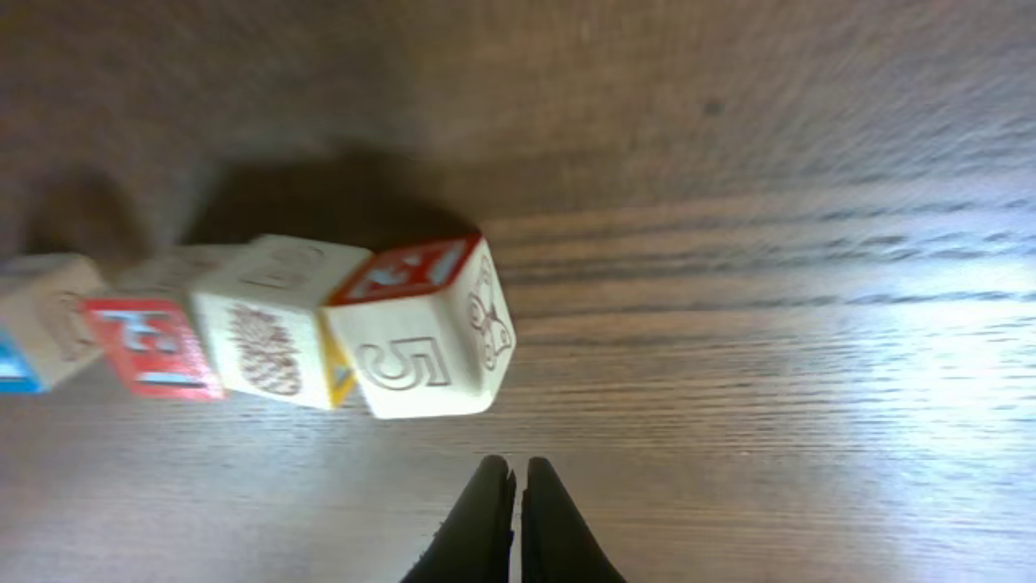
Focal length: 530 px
relative to the end block located at column 424, row 347, is the neighbour located at column 267, row 331 left or right in the picture?
left
Is the end block located at column 424, row 347 broader than 70 mm?
no
